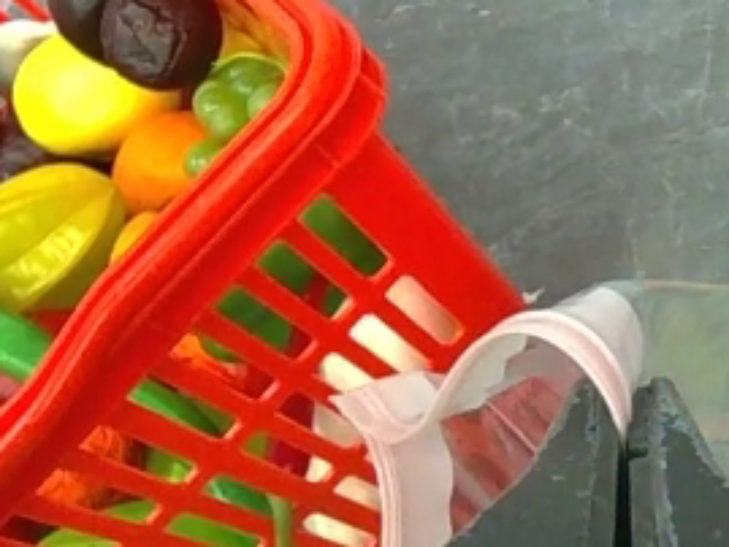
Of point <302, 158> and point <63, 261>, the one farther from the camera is point <63, 261>.
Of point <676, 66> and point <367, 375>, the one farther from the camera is point <676, 66>.
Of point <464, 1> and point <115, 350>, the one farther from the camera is point <464, 1>.
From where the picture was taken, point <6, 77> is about 0.659 m away.
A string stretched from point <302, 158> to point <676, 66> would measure 0.299 m.
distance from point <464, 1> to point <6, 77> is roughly 0.238 m
